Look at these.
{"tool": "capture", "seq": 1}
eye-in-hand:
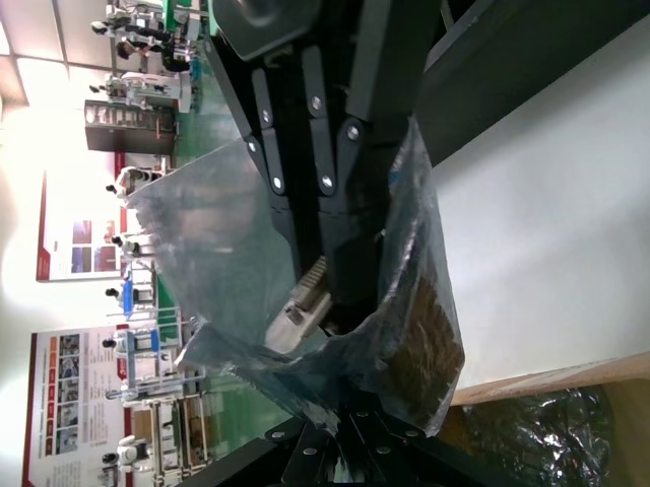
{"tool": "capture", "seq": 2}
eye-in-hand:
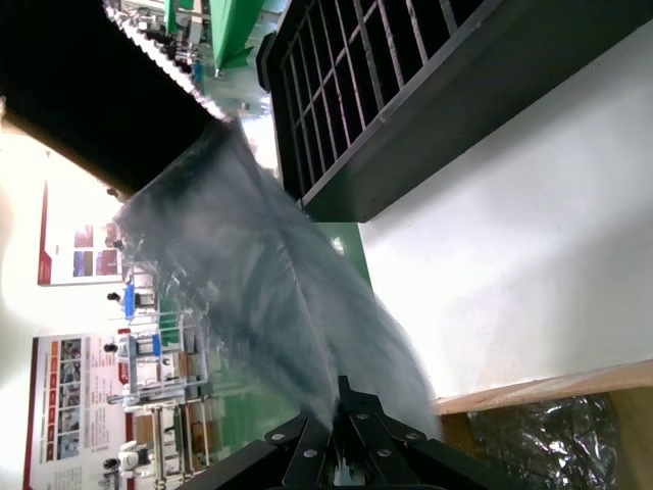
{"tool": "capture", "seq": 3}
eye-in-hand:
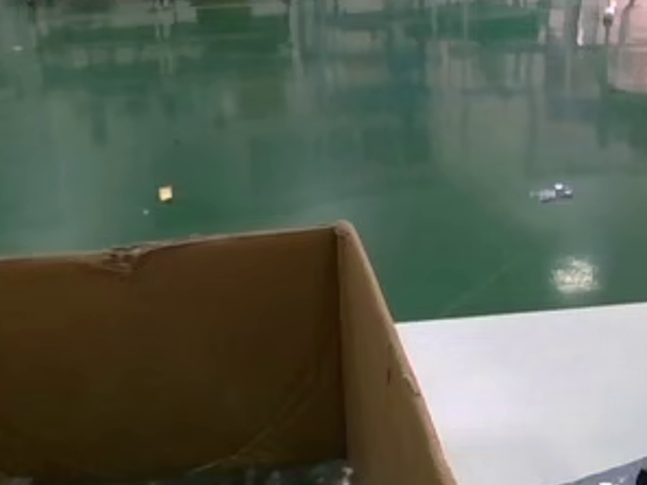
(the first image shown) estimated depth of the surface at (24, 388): 581 cm
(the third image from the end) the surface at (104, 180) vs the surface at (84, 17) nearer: The surface at (84, 17)
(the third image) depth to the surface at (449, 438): 52 cm
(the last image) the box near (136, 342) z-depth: 44 cm
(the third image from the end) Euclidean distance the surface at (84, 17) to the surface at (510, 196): 708 cm
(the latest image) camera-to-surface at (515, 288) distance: 232 cm
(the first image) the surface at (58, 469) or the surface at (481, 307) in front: The surface at (481, 307)
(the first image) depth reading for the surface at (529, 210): 42 cm
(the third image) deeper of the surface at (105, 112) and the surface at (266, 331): The surface at (105, 112)
